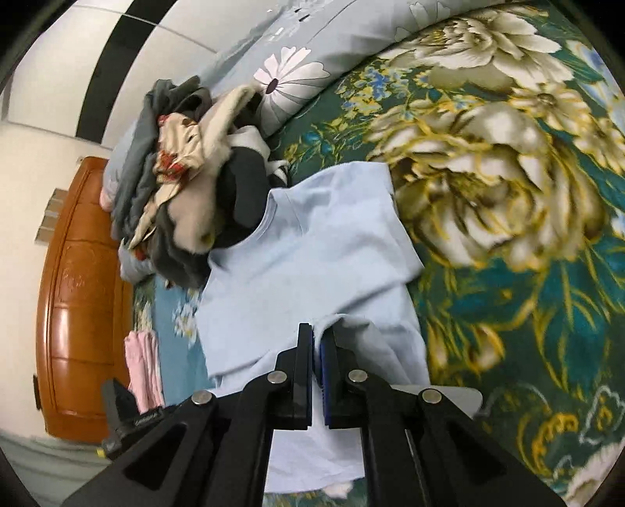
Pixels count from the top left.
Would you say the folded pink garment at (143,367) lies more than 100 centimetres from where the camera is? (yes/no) No
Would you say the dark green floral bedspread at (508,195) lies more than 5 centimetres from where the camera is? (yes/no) Yes
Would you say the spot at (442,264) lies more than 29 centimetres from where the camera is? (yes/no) No
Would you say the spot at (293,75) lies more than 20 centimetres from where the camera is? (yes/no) Yes
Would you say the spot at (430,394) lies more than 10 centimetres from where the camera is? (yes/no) No
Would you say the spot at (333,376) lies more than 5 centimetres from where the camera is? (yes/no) Yes
